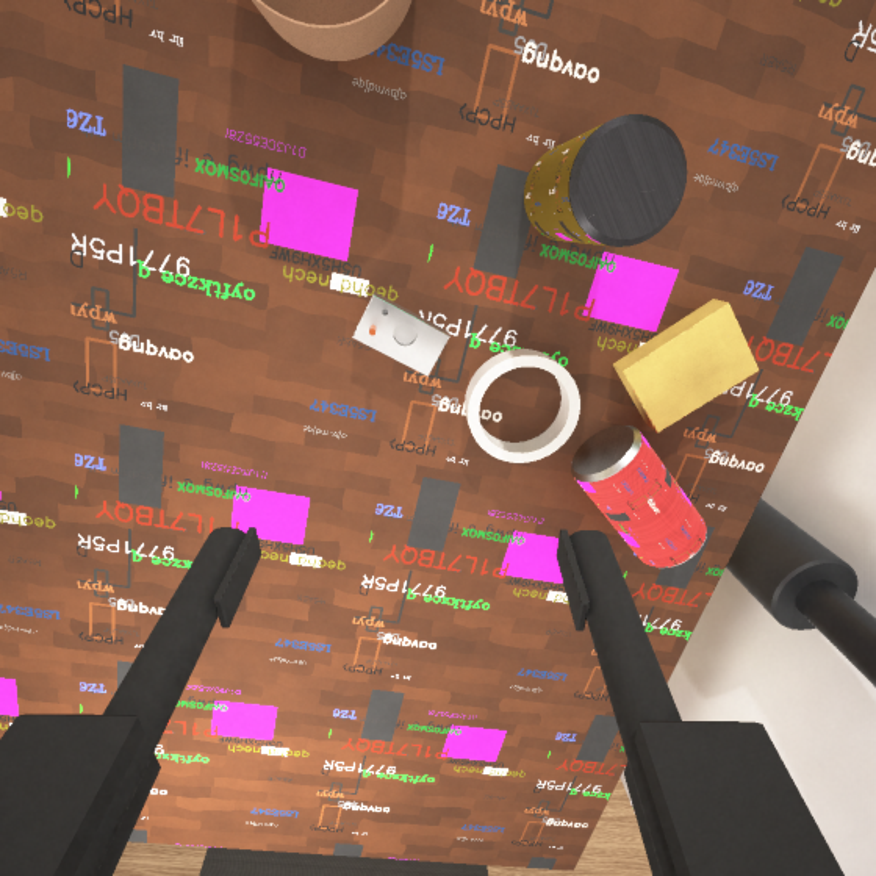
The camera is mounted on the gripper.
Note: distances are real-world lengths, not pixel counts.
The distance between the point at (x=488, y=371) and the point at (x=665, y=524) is 7.7 inches.
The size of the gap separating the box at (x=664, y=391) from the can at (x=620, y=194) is 4.2 inches.
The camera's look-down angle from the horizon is 68°.
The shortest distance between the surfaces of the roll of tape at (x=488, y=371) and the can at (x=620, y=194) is 3.4 inches.
